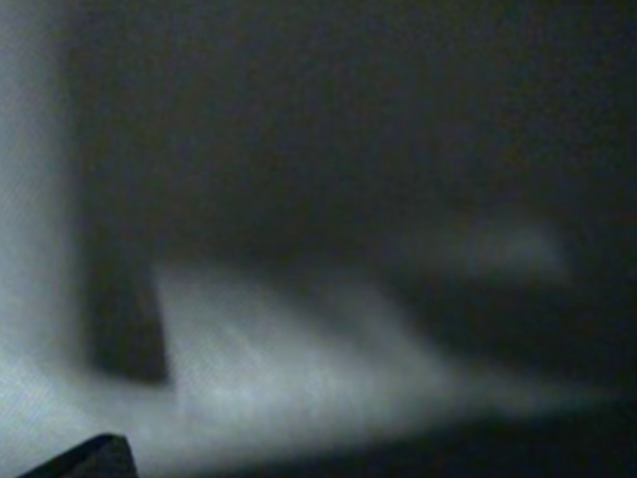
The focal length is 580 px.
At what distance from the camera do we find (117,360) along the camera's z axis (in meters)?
0.122

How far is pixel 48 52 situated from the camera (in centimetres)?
11.1

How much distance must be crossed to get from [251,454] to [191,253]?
4.5 centimetres

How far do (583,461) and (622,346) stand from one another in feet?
0.093

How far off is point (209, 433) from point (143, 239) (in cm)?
4.3

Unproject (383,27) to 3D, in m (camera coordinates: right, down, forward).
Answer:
(0.012, -0.039, 0.107)

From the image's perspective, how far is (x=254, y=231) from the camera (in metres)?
0.115

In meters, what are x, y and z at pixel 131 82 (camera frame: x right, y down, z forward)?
(-0.034, -0.029, 0.111)

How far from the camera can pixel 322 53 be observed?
0.356ft

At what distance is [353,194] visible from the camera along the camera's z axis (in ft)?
0.370

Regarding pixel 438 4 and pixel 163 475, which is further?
pixel 163 475

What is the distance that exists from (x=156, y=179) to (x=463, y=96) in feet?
0.199

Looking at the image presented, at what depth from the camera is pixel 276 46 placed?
0.109 meters

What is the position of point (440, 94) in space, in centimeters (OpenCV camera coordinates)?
(2.3, -2.8, 10.9)

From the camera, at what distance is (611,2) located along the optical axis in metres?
0.104

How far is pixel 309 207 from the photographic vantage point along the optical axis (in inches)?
4.48

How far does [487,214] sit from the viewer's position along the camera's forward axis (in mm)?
112

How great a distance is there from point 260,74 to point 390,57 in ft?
0.080
